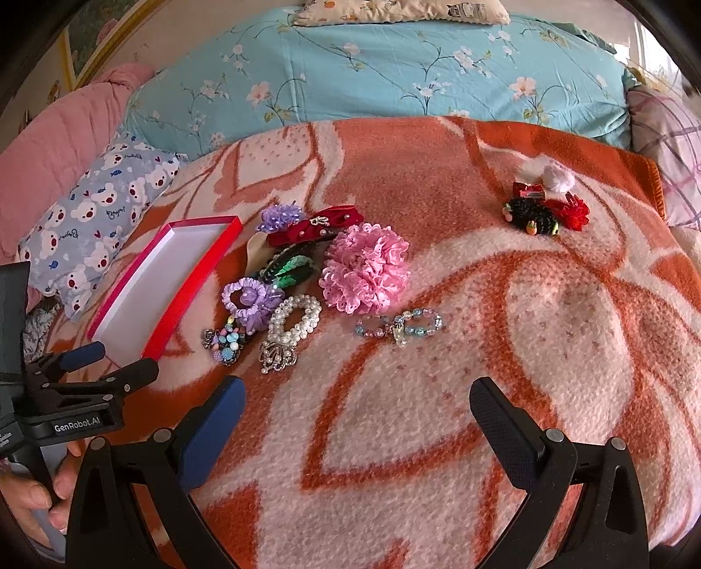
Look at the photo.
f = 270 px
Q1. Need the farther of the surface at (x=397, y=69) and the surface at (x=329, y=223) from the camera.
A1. The surface at (x=397, y=69)

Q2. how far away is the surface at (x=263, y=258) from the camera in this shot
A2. About 13.0 inches

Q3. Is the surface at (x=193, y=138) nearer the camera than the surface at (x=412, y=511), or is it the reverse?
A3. The surface at (x=412, y=511)

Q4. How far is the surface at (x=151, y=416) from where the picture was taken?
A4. About 8.6 inches

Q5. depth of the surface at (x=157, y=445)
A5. About 2.2 inches

